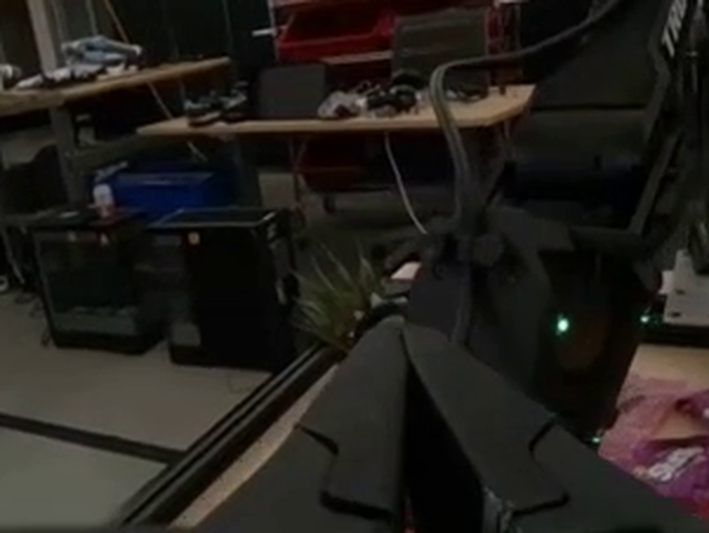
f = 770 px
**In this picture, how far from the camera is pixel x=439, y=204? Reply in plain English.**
Seen from the camera, pixel x=439, y=204 lies at a depth of 3.40 meters.

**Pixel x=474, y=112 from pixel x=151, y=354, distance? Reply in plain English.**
The distance of pixel x=474, y=112 from pixel x=151, y=354 is about 1.51 meters.

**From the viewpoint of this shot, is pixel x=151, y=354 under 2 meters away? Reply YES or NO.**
NO

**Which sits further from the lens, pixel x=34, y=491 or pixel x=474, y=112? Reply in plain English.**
Of pixel x=474, y=112 and pixel x=34, y=491, the more remote from the camera is pixel x=474, y=112.

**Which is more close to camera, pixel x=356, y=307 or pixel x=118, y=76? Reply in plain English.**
From the camera's viewpoint, the closer of pixel x=356, y=307 and pixel x=118, y=76 is pixel x=356, y=307.

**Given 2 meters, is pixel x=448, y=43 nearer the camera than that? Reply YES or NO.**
NO

